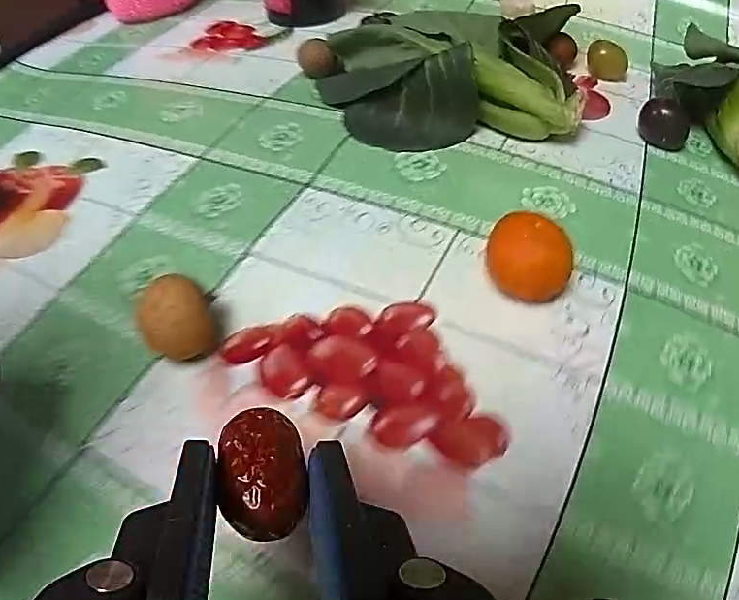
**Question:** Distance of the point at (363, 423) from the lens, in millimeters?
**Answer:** Approximately 173 mm

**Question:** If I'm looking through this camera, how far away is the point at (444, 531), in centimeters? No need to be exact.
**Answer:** Approximately 15 cm

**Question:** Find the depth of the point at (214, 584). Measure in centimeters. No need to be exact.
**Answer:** Approximately 14 cm

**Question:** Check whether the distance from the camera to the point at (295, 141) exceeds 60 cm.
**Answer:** No

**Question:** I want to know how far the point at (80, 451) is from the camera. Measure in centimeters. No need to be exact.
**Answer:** Approximately 16 cm

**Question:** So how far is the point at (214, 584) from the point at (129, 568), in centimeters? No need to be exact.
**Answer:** Approximately 8 cm

